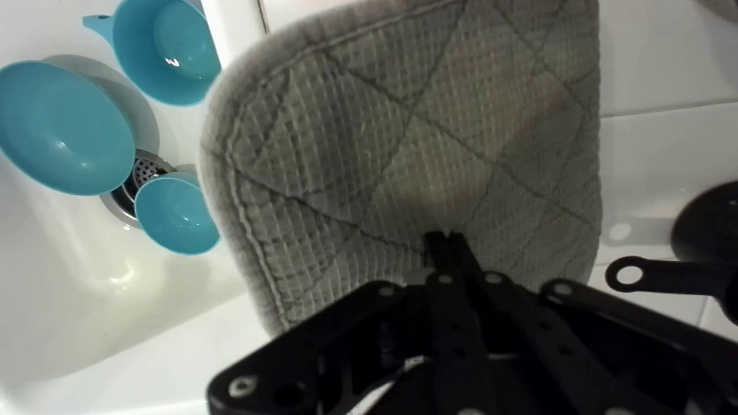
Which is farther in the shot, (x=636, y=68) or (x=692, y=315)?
(x=692, y=315)

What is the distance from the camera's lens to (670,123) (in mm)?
251

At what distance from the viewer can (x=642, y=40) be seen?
8.94 inches

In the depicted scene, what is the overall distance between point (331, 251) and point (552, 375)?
0.086 meters

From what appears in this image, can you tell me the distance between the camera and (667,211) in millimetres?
281

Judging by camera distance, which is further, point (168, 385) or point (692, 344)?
point (168, 385)

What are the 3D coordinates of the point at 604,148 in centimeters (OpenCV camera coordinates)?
(14.3, -3.8, 26.0)

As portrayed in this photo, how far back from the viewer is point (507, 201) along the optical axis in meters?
0.174

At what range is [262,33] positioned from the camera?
0.230m

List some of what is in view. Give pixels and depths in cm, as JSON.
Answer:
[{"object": "mat", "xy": [403, 144], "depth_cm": 14.8}]

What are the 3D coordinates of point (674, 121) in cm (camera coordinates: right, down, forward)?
(17.9, -5.3, 25.0)

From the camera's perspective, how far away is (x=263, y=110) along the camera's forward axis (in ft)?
0.400

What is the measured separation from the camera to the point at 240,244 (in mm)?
134

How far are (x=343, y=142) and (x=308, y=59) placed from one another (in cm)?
2.8

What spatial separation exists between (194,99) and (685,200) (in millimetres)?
400

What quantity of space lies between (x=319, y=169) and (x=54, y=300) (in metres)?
0.549

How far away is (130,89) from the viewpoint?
44.5cm

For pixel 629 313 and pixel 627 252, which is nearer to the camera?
pixel 629 313
